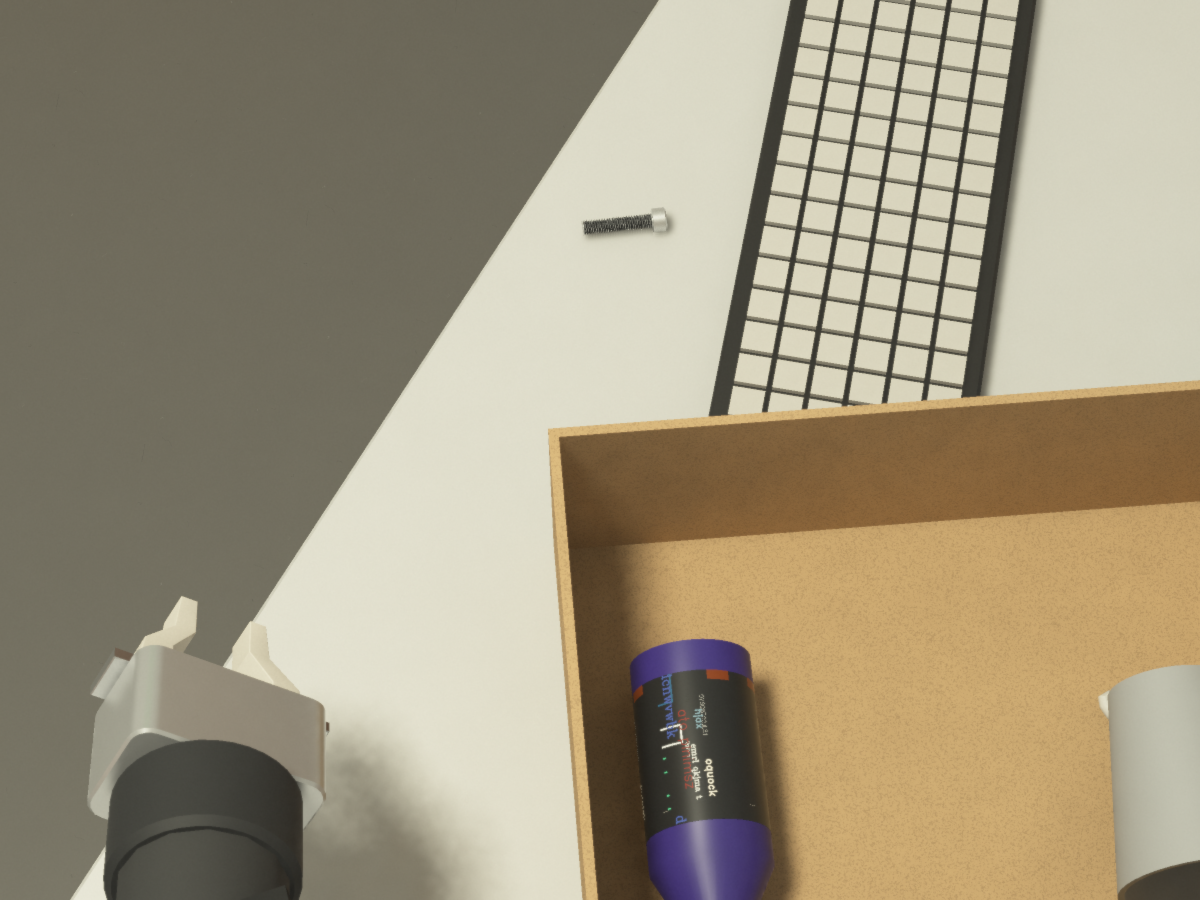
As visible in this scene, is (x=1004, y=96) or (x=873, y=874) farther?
(x=1004, y=96)

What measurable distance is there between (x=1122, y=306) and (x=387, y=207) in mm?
1083

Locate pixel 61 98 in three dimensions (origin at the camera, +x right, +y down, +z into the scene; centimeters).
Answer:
(-49.1, -32.1, 232.6)

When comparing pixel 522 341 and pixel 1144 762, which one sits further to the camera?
pixel 522 341

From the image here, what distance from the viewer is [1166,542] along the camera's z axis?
1233mm

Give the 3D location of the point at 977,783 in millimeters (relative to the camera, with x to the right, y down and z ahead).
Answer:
(174, 154, 1176)

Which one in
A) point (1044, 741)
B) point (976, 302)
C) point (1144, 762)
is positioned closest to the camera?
point (1144, 762)

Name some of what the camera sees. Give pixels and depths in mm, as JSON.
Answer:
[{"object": "bolt", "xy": [628, 222], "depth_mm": 1311}]

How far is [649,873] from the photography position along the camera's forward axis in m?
1.126

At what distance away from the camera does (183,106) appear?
2321mm

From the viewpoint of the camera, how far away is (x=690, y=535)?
123.0 cm

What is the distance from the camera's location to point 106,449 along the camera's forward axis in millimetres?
2159

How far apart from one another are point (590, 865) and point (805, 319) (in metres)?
0.350

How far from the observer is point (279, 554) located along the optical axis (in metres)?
2.113

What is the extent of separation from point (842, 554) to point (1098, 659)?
131 millimetres

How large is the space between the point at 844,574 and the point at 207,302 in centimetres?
111.6

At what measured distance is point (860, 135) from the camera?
1326mm

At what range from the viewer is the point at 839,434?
114.9 cm
